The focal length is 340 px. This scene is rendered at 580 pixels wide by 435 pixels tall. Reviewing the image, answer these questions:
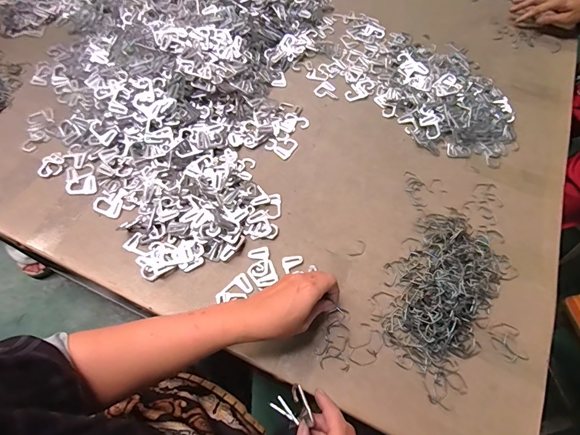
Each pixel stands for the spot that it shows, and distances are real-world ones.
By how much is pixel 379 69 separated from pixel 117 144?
1.705 ft

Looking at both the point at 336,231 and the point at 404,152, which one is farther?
the point at 404,152

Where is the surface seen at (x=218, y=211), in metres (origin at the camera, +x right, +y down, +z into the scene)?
(-0.105, -0.010, 0.515)

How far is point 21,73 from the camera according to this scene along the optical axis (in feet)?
2.227

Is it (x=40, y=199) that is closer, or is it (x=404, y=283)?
(x=404, y=283)

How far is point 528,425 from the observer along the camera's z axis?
0.406 meters

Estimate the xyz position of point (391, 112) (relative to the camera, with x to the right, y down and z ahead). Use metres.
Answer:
(0.193, -0.199, 0.648)

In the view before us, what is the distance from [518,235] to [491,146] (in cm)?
18.2

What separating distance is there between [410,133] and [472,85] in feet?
0.556

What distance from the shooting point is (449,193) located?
1.849 ft

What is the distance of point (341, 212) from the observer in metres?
0.530

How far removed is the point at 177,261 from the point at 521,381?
0.480m

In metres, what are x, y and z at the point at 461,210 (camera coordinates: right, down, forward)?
(0.278, -0.012, 0.548)

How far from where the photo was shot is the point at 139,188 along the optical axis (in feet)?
1.796

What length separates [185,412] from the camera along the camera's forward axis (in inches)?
17.58

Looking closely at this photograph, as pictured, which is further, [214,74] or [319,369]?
[214,74]

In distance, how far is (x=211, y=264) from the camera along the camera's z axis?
49.4 cm

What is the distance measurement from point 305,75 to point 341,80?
74 mm

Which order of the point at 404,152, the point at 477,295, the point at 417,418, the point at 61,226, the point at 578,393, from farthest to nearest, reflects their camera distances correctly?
the point at 578,393, the point at 404,152, the point at 61,226, the point at 477,295, the point at 417,418

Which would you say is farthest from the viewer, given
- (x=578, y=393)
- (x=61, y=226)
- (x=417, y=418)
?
(x=578, y=393)

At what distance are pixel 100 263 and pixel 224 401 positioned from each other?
10.26 inches

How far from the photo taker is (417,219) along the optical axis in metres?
0.536

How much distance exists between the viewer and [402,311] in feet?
1.518
